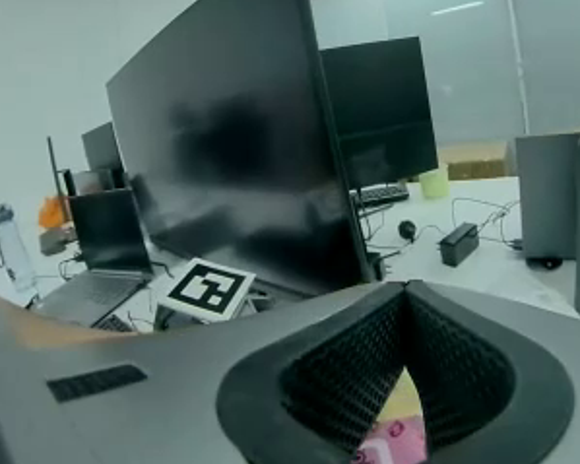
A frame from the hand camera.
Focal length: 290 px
<question>I want to know how far the surface at column 309, row 68 is from the camera. Answer in m. A rough figure will do. Tell me briefly.</question>
<answer>Roughly 0.2 m from the viewpoint.</answer>
<question>For my depth test, please say which of the surface at column 491, row 10 and the surface at column 359, row 76 is the farther object. Tell me briefly.</question>
<answer>The surface at column 491, row 10 is deeper.</answer>
<question>0.9 m — is the surface at column 385, row 28 closer than that to the camera? Write 1 for yes and 0 for no.</question>
<answer>0</answer>
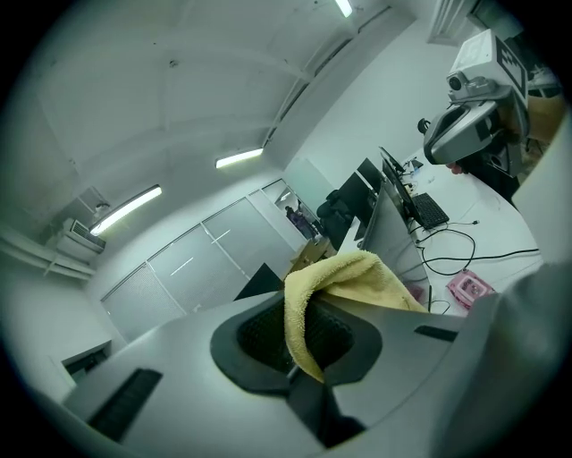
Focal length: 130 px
<question>I want to know how far the surface at column 251, row 142 is from the camera. Answer in m. A rough figure will do. Tell me briefly.</question>
<answer>Roughly 3.4 m from the viewpoint.</answer>
<question>For my depth test, please say which of the surface at column 350, row 186 and the surface at column 222, row 180 is the farther object. Tell me briefly.</question>
<answer>The surface at column 222, row 180 is deeper.</answer>
<question>4 m — is the surface at column 193, row 244 closer than that to the camera? Write 1 for yes and 0 for no.</question>
<answer>1</answer>
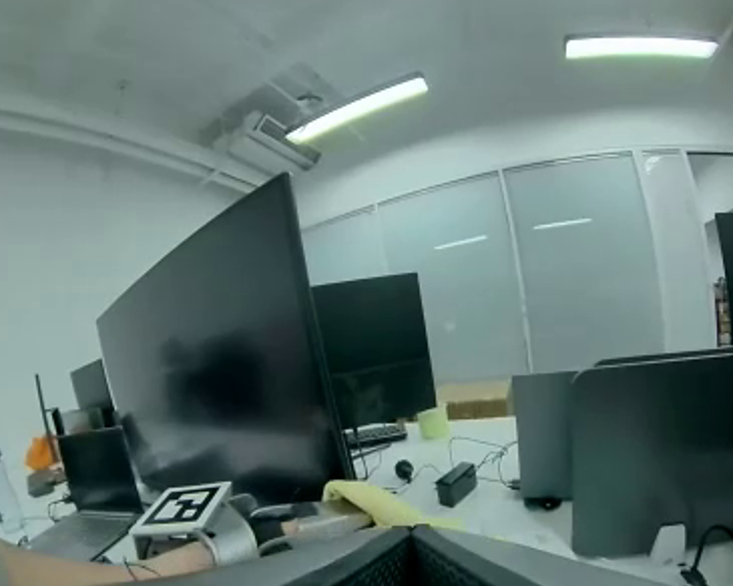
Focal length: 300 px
<question>I want to know how far the surface at column 284, row 169 is from the camera. Answer in m. A rough figure will do. Tell me briefly.</question>
<answer>Roughly 3.4 m from the viewpoint.</answer>
<question>For my depth test, please say which of the surface at column 476, row 338 and the surface at column 215, row 508 is the farther object. Tell me briefly.</question>
<answer>The surface at column 476, row 338 is deeper.</answer>
<question>6 m — is the surface at column 448, row 187 closer than that to the camera? Write 1 for yes and 0 for no.</question>
<answer>1</answer>
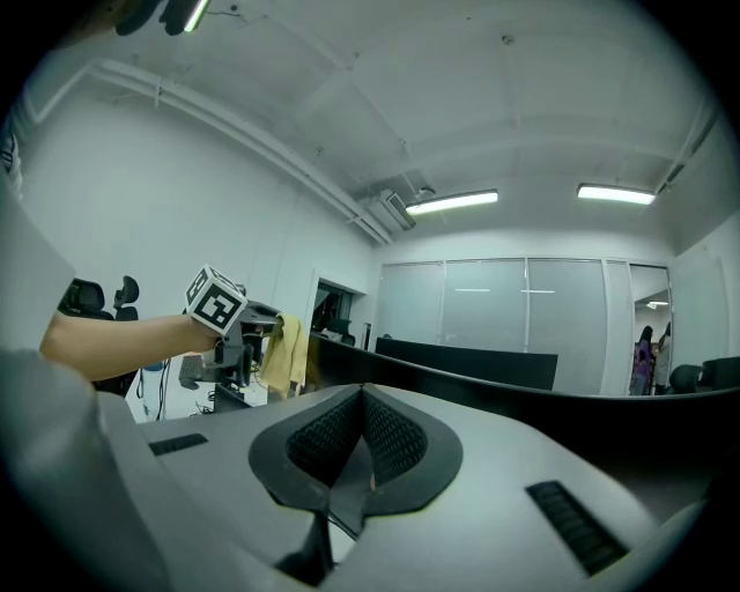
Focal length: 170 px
<question>I want to know how far the surface at column 465, row 226 is from the camera. Answer in m. A rough figure will do. Tell me briefly.</question>
<answer>Roughly 2.5 m from the viewpoint.</answer>
<question>For my depth test, please say which of the surface at column 217, row 222 and the surface at column 405, row 194 is the farther object. Tell me briefly.</question>
<answer>The surface at column 405, row 194 is deeper.</answer>
<question>1.3 m — is the surface at column 509, row 323 closer than that to the camera? Write 1 for yes and 0 for no.</question>
<answer>0</answer>
